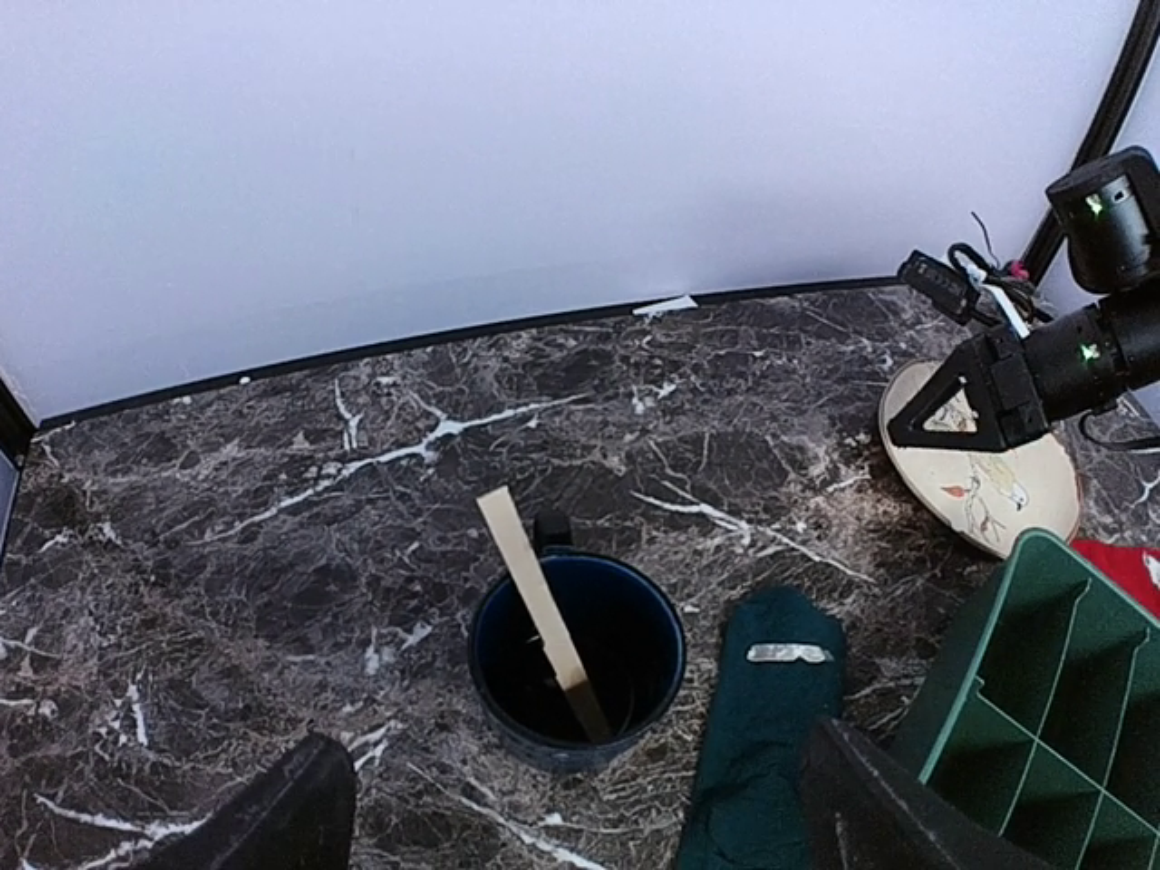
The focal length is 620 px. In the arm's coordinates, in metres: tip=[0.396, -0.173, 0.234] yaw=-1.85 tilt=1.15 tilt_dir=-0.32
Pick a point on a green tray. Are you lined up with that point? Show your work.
Green tray: pixel (1034, 720)
Where the gripper would land, going straight down: (536, 851)
Error right in the picture ~ 0.252 m
Error up in the picture ~ 0.023 m
Picture right, in the arm's axes = (cos(yaw), sin(yaw)) = (cos(-1.85), sin(-1.85)) = (-0.276, -0.961)
Picture up, in the arm's axes = (-sin(yaw), cos(yaw)) = (0.961, -0.276)
Move = error right * picture right + error up * picture up = 0.252 * (-0.276, -0.961) + 0.023 * (0.961, -0.276) = (-0.047, -0.249) m
Target = tip + move = (0.396, -0.173) + (-0.047, -0.249) = (0.349, -0.422) m
Distance to move = sqrt((-0.047)**2 + (-0.249)**2) = 0.253 m
Lined up (within 0.02 m)? 0.253 >= 0.02, so no
